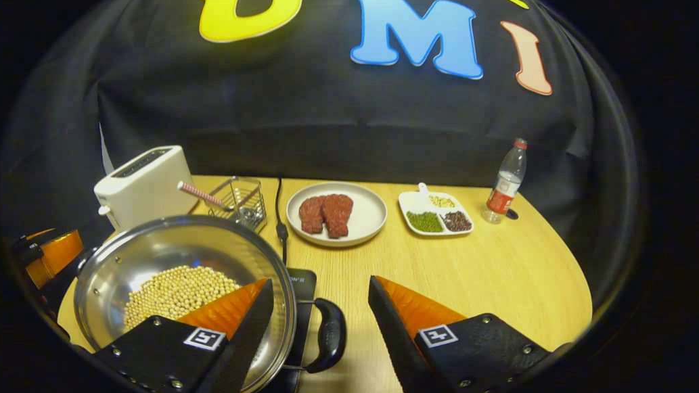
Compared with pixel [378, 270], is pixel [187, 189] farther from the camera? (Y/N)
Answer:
N
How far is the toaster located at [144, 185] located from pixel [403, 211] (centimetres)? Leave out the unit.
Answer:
52.6
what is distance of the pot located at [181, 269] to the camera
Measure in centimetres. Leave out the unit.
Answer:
21.2
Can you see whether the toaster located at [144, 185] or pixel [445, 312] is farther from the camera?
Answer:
toaster located at [144, 185]
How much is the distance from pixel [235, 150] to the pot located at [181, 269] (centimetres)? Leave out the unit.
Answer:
41.0
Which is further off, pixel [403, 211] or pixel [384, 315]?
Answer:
pixel [403, 211]
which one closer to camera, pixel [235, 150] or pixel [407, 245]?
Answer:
pixel [407, 245]
